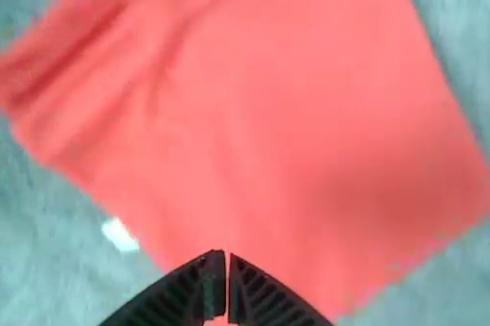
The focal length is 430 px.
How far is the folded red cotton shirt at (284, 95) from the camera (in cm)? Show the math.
Real size ≈ 15.9 cm
Edge pixels: (118, 218), (411, 1)
Apparent size = √((411 − 118)² + (218 − 1)²) = 365 px
Depth = focal length × real size ÷ apparent size = 430 × 15.9 ÷ 365 = 18.7 cm
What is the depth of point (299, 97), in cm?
18.8
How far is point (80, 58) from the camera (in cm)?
18.0
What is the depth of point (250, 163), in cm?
19.9
